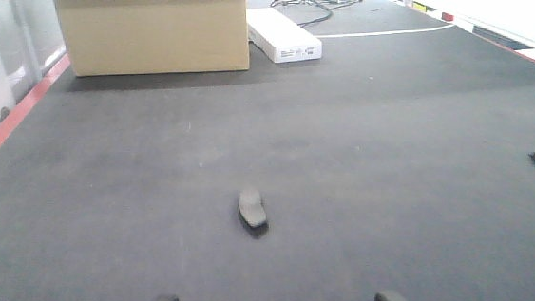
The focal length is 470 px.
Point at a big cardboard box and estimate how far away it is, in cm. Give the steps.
Pixel: (113, 37)
Opposite edges: (65, 37), (247, 37)
Size in pixels = 247 - 65 = 182 px
Actual size ≈ 44.4 cm
Distance from the camera = focal length * actual size / size in pixels = 470 * 44.4 / 182 = 114.7 cm
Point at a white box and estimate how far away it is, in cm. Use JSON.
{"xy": [282, 40], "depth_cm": 133.0}
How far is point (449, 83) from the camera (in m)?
1.115
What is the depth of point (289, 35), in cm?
137.2
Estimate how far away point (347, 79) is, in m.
1.163
